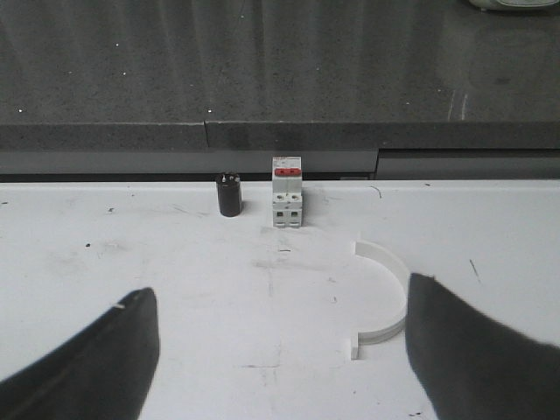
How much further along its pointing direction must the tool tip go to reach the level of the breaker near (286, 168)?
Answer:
0.386 metres.
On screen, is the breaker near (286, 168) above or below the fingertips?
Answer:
Above.
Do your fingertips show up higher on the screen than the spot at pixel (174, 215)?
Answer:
No.
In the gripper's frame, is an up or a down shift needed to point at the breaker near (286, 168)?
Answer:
Down.
